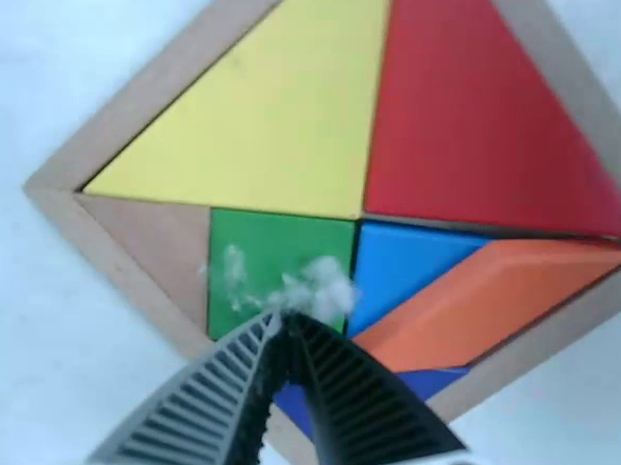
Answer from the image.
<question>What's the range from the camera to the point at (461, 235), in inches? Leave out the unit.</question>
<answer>5</answer>
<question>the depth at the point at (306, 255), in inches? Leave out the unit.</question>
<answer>5</answer>
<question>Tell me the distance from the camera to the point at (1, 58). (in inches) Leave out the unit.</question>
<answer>5</answer>
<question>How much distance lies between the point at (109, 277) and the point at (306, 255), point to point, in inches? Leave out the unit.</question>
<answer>2</answer>
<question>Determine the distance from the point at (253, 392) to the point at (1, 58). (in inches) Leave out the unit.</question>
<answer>4</answer>
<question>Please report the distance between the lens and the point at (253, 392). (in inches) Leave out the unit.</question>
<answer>4</answer>
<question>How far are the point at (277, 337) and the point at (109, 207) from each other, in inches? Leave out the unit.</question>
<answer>2</answer>
